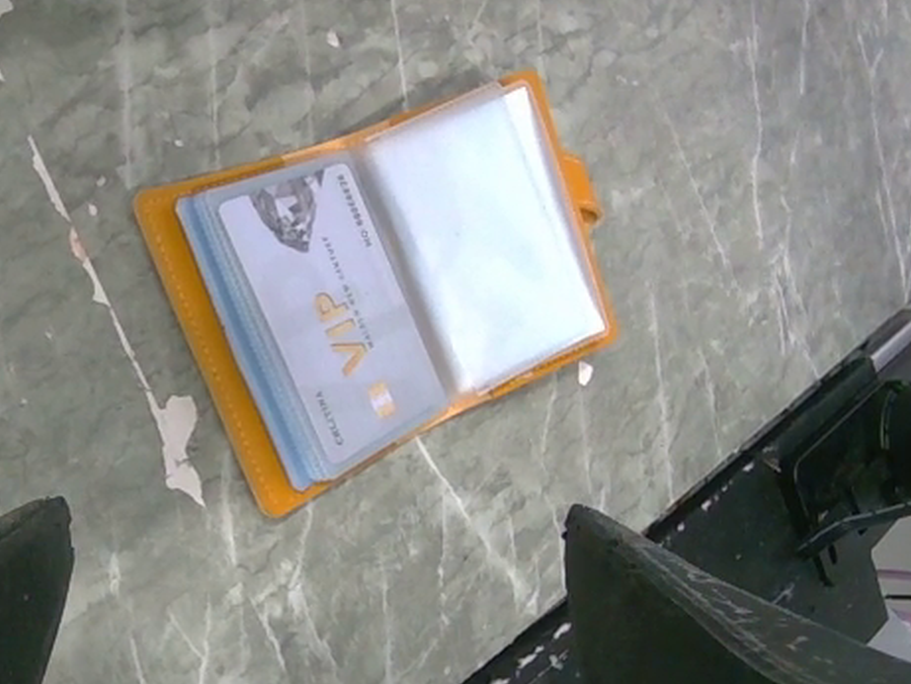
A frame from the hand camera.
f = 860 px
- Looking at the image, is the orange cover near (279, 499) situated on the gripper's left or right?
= left
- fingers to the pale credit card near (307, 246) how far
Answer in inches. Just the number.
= 5.4
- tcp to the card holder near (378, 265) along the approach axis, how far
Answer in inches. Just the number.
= 5.4
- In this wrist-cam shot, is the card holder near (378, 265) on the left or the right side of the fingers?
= right
